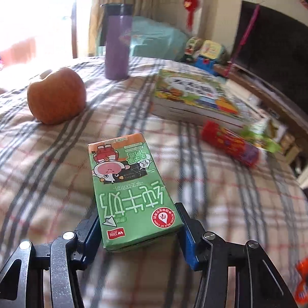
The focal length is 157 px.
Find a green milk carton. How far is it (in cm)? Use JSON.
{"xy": [126, 187], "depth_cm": 9.9}
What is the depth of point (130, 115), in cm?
21.8
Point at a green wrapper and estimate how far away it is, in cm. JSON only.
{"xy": [260, 142], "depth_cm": 19.0}
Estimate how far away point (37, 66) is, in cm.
227.9
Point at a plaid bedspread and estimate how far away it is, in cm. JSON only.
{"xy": [7, 190], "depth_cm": 12.0}
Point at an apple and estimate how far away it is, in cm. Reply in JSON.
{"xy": [56, 96], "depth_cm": 17.0}
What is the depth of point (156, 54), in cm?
123.8
